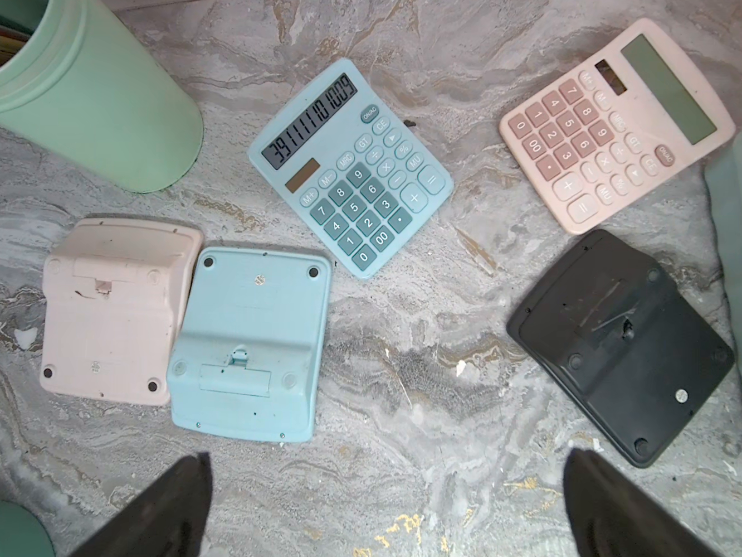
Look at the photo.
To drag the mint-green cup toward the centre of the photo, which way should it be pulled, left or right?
right

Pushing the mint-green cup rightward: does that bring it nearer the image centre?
yes

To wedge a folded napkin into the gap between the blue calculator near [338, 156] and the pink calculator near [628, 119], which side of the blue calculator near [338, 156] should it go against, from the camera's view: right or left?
right

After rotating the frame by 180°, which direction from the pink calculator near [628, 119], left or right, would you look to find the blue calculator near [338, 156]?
right

